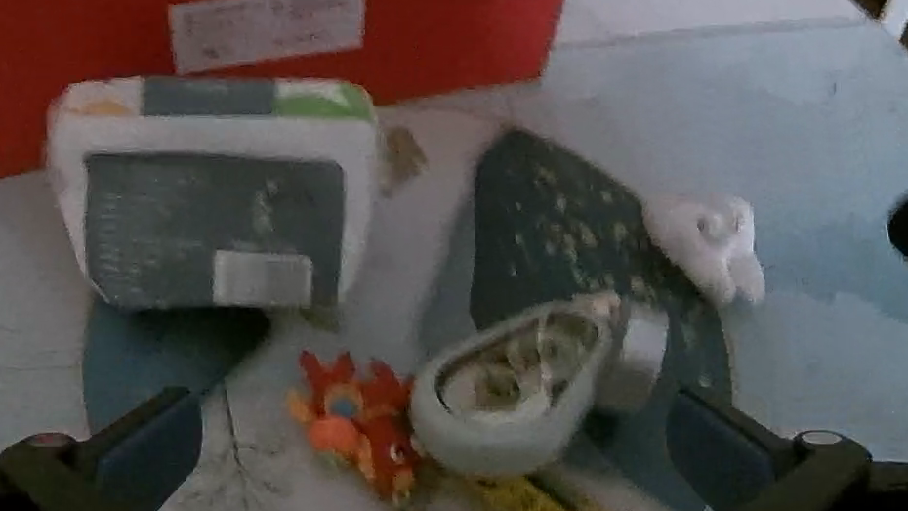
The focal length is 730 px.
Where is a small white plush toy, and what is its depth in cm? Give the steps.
Position in the image: (713, 237)
Edges: (697, 200), (711, 302)
Size in pixels = sqrt((711 - 697)^2 + (302 - 200)^2) = 103 px
Real size ≈ 4.1 cm
Depth = focal length * real size / size in pixels = 730 * 4.1 / 103 = 29.1 cm
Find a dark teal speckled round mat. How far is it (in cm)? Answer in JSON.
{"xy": [561, 193], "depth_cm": 31.9}
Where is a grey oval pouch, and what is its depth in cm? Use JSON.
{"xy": [513, 389], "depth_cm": 22.2}
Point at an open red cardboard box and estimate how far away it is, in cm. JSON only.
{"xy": [249, 27], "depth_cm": 28.1}
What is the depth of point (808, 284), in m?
0.297
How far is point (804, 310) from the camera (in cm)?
28.8
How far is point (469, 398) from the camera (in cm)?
21.8
